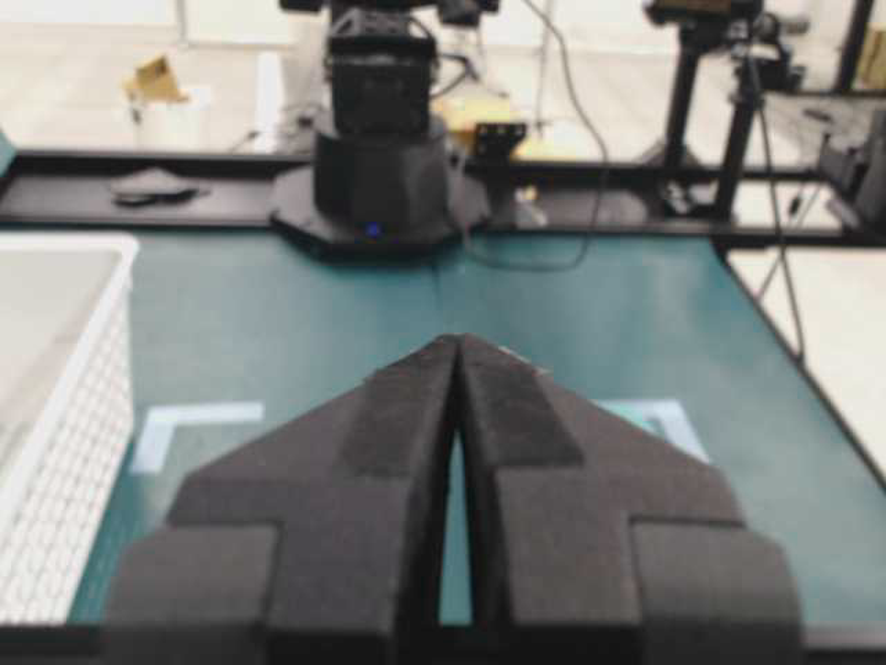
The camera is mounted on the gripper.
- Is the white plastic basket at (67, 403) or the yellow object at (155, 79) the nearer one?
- The white plastic basket.
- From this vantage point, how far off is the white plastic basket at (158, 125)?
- Approximately 235.3 cm.
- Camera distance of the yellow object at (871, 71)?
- Approximately 374.6 cm.
